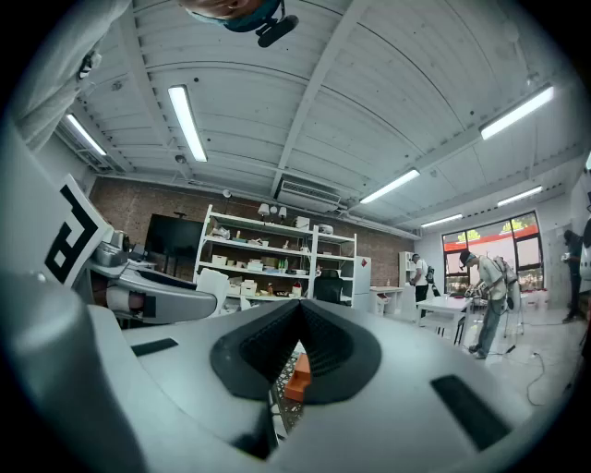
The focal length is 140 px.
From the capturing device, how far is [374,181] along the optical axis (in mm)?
2438

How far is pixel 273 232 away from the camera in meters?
2.948

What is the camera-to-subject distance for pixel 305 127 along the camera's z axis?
159.3cm

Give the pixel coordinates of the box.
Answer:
[297, 374]

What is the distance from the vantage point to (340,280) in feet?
8.017

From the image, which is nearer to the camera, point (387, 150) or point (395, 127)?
point (395, 127)

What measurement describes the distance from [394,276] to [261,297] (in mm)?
4314

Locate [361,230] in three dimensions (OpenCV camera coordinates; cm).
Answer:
(186.8, -9.0, 392.8)

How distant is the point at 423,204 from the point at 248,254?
14.257 feet

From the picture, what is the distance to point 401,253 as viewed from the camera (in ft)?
13.814

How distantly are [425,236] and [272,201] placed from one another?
5580 mm

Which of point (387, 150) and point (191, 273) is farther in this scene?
point (191, 273)

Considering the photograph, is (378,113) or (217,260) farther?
(217,260)

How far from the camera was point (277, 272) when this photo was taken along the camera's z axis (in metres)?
2.378

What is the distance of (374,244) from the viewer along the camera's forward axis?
399.4 centimetres

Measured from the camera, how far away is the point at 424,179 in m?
2.007

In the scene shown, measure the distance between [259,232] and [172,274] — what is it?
1.978 m

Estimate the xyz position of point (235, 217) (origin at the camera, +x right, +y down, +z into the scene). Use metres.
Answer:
(-1.095, -0.279, 2.303)
